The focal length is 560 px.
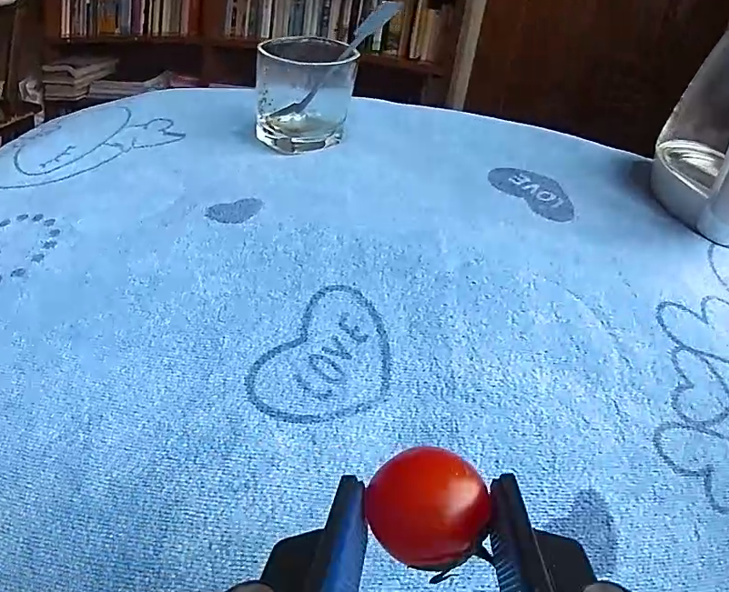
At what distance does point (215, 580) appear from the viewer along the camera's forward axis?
0.151m

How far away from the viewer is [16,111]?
161.8 centimetres

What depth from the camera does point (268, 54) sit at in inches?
15.39

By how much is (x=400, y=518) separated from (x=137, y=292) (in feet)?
0.623

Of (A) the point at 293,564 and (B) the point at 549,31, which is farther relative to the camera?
(B) the point at 549,31

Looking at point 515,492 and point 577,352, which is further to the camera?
point 577,352

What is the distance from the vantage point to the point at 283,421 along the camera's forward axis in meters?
0.206

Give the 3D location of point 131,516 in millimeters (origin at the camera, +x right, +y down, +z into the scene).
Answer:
(-79, 70, 164)

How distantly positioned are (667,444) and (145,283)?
25.2 cm

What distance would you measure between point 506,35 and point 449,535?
186.2 centimetres

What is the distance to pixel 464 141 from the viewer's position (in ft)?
1.493

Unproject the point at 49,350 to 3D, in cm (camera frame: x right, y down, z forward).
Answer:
(-13.6, 2.0, 21.3)

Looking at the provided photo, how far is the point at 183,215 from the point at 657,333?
0.890ft

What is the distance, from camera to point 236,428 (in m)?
0.199

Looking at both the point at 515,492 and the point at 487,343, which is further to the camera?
the point at 487,343

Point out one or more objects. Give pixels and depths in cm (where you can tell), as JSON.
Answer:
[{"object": "red tomato", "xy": [426, 506], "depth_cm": 10.5}, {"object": "glass tumbler", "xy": [305, 95]}, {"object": "blue towelling cloth", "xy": [159, 386], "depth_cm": 21.1}]

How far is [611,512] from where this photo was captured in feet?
0.600

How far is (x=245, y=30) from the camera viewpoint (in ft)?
5.626
